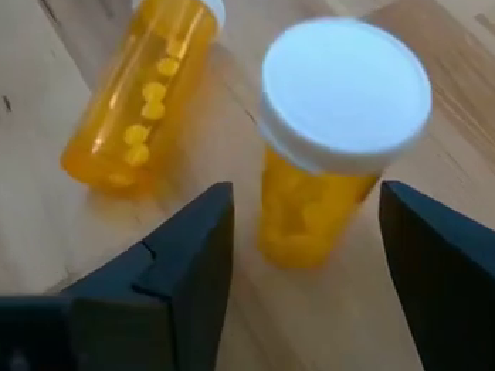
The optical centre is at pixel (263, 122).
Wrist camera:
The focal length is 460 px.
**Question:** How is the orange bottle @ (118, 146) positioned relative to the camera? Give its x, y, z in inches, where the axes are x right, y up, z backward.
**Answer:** (-1.6, -0.2, -4.7)

